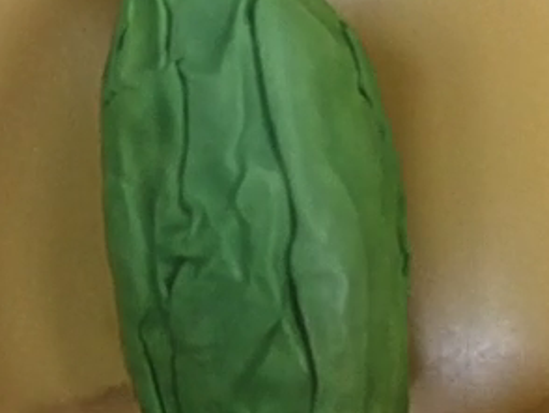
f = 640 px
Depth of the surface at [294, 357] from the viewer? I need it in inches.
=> The surface at [294, 357] has a depth from the camera of 2.7 in.
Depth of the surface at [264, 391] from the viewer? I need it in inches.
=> The surface at [264, 391] has a depth from the camera of 2.8 in.
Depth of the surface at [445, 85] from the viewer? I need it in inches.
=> The surface at [445, 85] has a depth from the camera of 4.1 in.
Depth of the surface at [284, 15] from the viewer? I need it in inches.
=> The surface at [284, 15] has a depth from the camera of 2.7 in.
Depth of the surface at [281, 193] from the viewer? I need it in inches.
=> The surface at [281, 193] has a depth from the camera of 2.7 in.
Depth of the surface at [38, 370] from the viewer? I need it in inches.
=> The surface at [38, 370] has a depth from the camera of 4.5 in.
